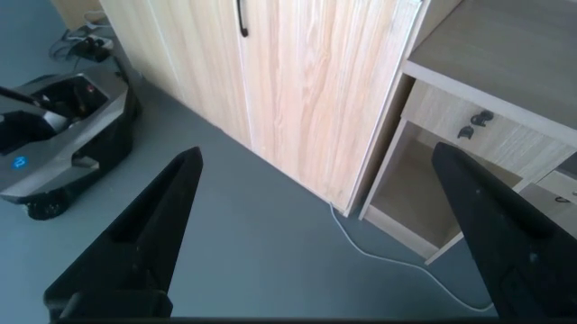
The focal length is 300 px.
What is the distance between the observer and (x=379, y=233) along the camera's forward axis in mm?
1120

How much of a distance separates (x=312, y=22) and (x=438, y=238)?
2.579 ft

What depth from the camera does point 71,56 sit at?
154.6 cm

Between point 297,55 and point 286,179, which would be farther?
point 286,179

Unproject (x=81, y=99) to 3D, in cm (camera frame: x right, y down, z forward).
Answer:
(-81.6, -28.0, 116.8)

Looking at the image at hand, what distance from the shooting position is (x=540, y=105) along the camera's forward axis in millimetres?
514

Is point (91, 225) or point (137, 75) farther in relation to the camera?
point (137, 75)

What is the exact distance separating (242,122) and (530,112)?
0.831 meters

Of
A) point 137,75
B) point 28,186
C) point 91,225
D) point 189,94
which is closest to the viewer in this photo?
point 28,186

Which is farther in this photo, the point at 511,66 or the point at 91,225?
the point at 91,225

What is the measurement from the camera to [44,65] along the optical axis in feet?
4.922

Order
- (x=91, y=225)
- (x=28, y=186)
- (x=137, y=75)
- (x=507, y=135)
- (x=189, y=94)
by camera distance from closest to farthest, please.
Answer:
(x=507, y=135) → (x=28, y=186) → (x=91, y=225) → (x=189, y=94) → (x=137, y=75)

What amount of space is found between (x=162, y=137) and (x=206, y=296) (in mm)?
713

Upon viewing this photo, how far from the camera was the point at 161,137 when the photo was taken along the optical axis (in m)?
1.305

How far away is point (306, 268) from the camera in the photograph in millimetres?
1026

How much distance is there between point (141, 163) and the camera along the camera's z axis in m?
1.225

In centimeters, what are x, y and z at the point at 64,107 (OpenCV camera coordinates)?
(-85.0, -23.9, 112.4)

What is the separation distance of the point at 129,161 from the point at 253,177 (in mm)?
520

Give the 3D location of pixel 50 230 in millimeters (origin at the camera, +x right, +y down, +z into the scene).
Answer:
(-839, 212, 1051)

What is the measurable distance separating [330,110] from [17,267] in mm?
1120

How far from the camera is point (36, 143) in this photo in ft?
3.237

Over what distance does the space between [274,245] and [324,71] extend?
0.629 metres

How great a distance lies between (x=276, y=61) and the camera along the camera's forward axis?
30.71 inches
